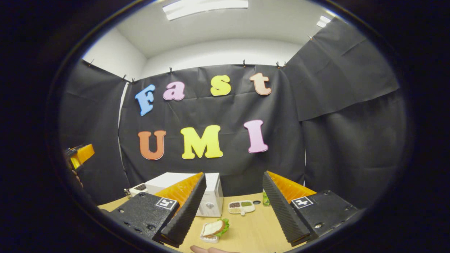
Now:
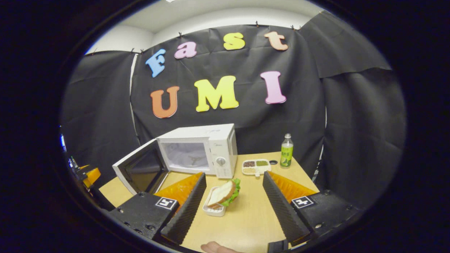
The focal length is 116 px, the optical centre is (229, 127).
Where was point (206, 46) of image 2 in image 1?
[193, 89]
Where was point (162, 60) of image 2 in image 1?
[151, 98]
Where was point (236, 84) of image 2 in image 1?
[220, 135]
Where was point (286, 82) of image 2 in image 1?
[268, 129]
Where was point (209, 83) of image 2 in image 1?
[195, 132]
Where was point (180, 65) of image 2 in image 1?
[168, 108]
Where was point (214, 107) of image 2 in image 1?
[199, 155]
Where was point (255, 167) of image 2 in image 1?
[240, 207]
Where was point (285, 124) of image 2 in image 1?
[266, 169]
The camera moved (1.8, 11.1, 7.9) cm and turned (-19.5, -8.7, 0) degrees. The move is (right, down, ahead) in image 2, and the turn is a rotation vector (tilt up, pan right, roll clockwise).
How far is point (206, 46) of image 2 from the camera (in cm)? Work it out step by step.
In image 1: (193, 89)
Lens distortion: too large to triangulate
Depth by eye ~ 77.6 cm
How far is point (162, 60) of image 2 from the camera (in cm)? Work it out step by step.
In image 1: (151, 98)
Lens distortion: too large to triangulate
Depth by eye ~ 77.9 cm
